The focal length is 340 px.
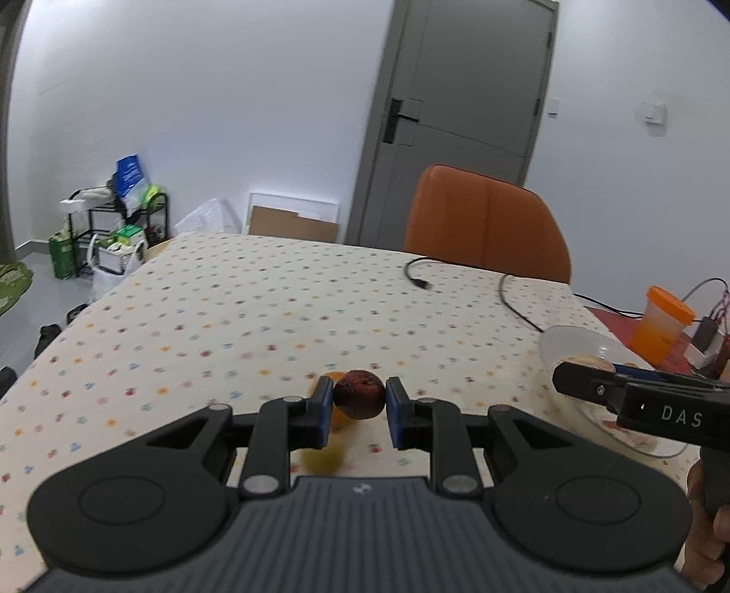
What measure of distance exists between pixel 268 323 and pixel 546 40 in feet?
6.670

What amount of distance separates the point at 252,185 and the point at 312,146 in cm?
36.3

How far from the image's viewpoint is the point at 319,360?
28.4 cm

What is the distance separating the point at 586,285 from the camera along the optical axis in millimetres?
1128

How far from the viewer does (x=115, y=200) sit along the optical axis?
55.35 inches

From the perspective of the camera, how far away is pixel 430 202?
62.2 cm

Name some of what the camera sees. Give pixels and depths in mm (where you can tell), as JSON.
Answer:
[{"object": "tablecloth", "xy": [256, 310], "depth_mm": 329}, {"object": "black cable", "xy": [502, 295]}, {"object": "small dark red fruit", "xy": [359, 399], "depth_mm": 142}, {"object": "orange chair", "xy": [488, 224], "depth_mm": 735}, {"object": "orange-lid container", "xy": [662, 324]}]

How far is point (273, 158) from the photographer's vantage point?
1.536 m

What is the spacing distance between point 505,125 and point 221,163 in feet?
4.836

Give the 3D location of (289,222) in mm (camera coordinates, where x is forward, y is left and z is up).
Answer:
(1620, 358, 411)

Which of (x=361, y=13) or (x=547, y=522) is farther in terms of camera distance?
(x=361, y=13)

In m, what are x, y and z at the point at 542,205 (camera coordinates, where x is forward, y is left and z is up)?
(0.746, -0.451, 0.252)

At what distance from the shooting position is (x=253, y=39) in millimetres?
1219

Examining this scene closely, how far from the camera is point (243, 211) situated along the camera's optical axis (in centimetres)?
165.2

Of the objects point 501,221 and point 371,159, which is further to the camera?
point 371,159

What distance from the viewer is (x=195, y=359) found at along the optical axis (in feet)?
0.818

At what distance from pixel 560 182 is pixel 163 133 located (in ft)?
6.542

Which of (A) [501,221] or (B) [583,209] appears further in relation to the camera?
(B) [583,209]
